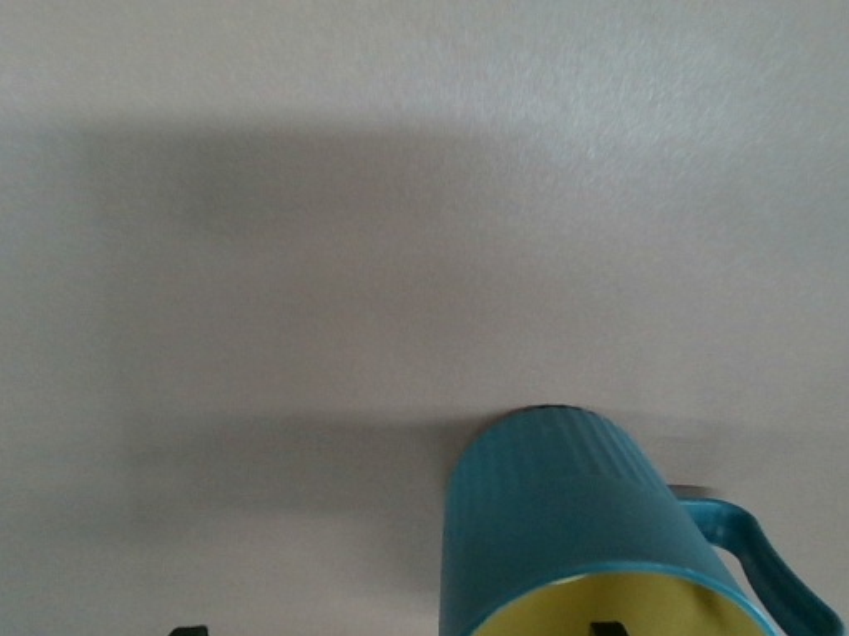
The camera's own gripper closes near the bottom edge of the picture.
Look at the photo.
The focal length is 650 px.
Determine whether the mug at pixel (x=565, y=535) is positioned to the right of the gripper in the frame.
Yes

